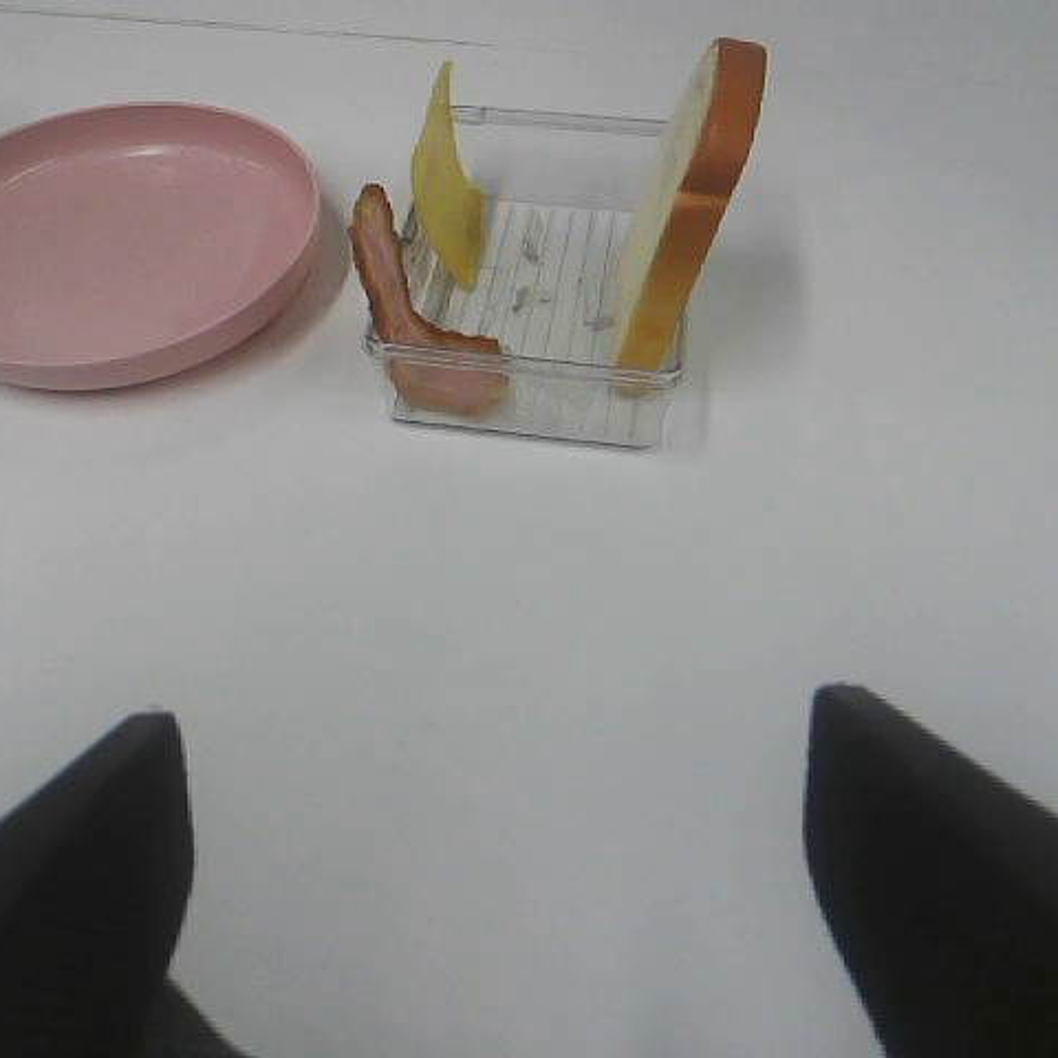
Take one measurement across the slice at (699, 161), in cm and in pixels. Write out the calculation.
Actual span ≈ 13.3 cm
Edges: (625, 367), (743, 41)
Span in pixels = √((743 − 625)² + (367 − 41)²) = 347 px
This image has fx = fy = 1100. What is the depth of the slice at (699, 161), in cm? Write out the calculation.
Depth = focal length × actual span ÷ span in pixels = 1100 × 13.3 ÷ 347 = 42.2 cm
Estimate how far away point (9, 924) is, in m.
0.078
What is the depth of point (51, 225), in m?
0.573
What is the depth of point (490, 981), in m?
0.337
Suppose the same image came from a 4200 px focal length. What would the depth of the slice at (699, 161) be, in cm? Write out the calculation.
Depth = focal length × actual span ÷ span in pixels = 4200 × 13.3 ÷ 347 = 161.0 cm
